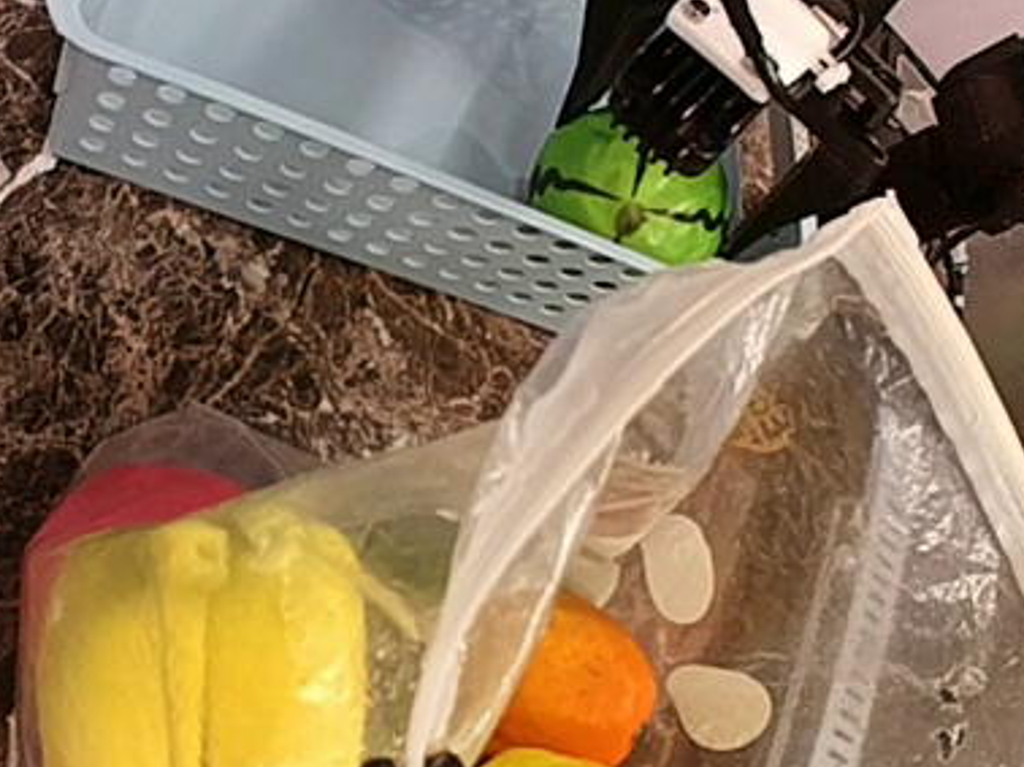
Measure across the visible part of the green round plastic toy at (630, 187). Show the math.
Physical span ≈ 7.3 cm
Endpoints: (546, 148), (723, 230)
Apparent span = √((723 − 546)² + (230 − 148)²) = 195 px
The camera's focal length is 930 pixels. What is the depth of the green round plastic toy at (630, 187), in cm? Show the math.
Distance = focal length × physical span ÷ apparent span = 930 × 7.3 ÷ 195 = 34.8 cm
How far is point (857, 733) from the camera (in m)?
0.170
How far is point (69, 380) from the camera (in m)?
0.281
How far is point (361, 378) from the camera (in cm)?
33.0
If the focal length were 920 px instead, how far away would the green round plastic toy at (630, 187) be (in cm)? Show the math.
Distance = focal length × physical span ÷ apparent span = 920 × 7.3 ÷ 195 = 34.4 cm
